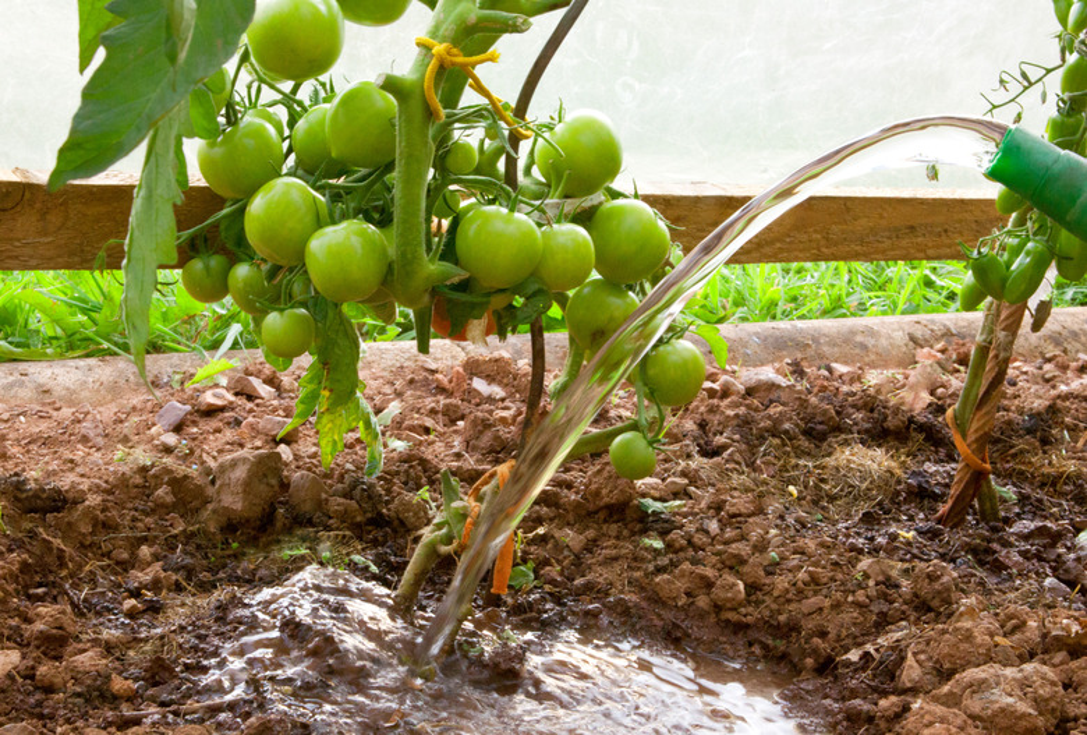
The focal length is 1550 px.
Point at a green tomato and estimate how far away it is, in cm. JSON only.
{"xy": [283, 219], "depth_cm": 99.6}
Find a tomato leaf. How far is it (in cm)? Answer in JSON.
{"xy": [149, 236], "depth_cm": 83.8}
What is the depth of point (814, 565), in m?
1.375
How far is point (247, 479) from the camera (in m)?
1.370
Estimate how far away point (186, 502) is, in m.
1.392
